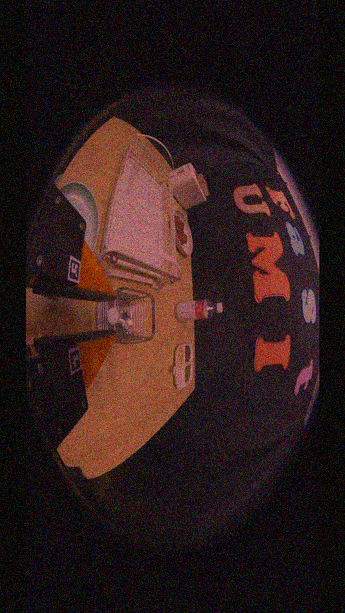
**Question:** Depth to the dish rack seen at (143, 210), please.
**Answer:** 37.8 cm

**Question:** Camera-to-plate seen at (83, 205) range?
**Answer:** 20.1 cm

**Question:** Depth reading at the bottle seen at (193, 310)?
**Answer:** 46.6 cm

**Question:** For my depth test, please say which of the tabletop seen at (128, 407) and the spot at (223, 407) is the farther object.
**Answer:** the spot at (223, 407)

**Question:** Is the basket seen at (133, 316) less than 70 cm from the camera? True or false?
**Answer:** true

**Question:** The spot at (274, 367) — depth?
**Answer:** 47.4 cm

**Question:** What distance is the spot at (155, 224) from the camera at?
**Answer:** 42.5 cm

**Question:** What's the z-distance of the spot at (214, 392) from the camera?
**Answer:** 61.6 cm

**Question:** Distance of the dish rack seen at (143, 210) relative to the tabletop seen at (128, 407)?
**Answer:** 51.2 cm

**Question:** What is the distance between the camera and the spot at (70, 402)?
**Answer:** 5.8 cm

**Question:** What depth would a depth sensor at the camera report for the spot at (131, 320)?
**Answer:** 32.0 cm

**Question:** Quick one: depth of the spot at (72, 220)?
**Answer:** 6.2 cm

